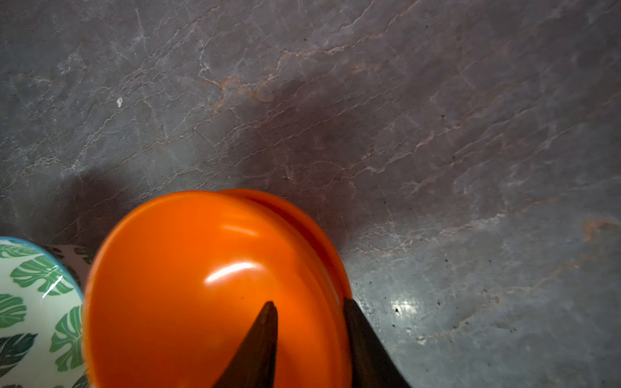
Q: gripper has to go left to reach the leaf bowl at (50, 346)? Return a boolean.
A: True
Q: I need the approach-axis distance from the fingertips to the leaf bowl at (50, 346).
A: Approx. 35 mm.
